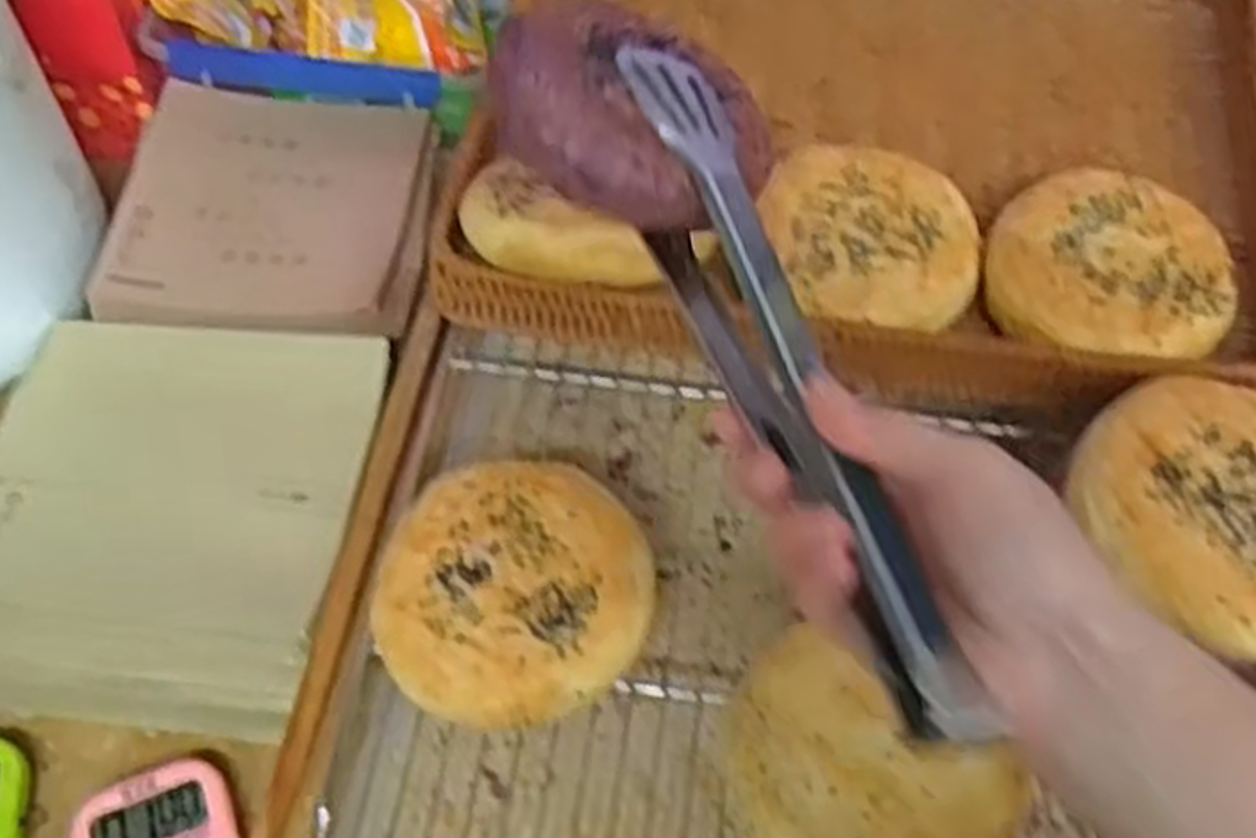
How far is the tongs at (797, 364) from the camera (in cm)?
43.2
